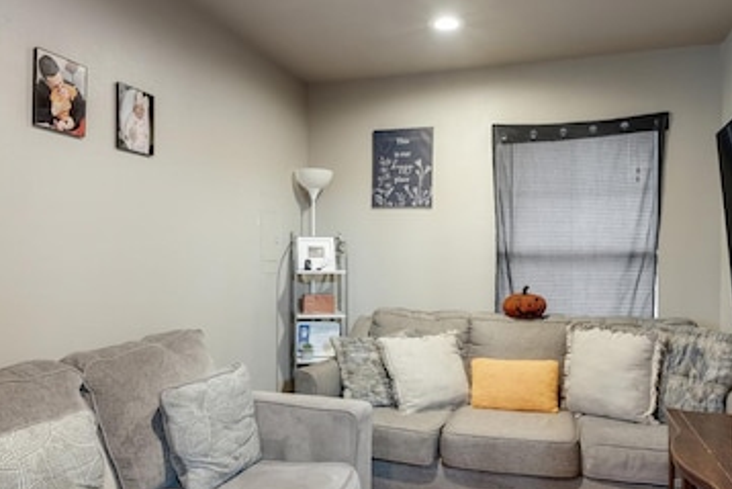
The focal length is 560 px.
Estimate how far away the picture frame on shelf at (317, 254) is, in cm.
352.7
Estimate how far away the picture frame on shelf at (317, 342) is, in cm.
345.5
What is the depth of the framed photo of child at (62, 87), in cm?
199.1
